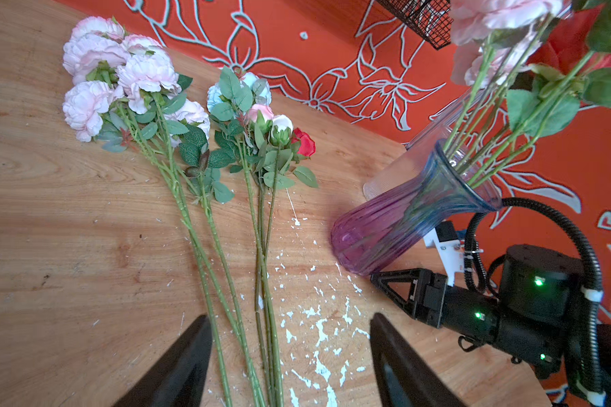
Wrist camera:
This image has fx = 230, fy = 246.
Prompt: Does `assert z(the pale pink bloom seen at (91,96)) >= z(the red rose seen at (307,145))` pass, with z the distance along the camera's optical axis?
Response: No.

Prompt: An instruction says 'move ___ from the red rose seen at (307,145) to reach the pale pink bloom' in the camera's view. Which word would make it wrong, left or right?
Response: Right.

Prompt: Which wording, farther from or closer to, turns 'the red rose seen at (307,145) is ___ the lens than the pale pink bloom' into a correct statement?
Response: Farther from.

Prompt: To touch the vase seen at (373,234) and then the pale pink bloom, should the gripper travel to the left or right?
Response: Left.

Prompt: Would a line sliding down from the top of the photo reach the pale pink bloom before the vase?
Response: Yes.

